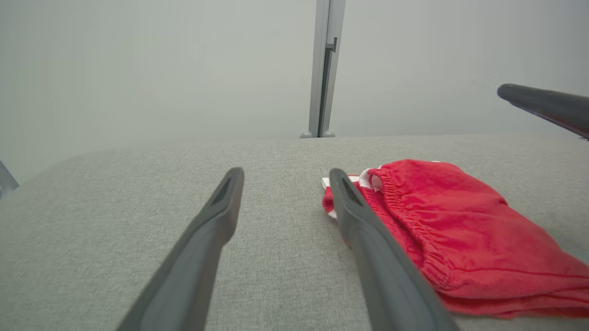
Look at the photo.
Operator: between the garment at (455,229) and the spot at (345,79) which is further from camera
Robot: the spot at (345,79)
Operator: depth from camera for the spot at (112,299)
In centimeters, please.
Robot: 16.4cm
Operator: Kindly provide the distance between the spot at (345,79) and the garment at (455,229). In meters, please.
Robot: 0.526m
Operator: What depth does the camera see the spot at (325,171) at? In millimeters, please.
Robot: 303mm
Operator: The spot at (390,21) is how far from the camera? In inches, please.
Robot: 21.6in
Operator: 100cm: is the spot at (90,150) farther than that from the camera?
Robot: no
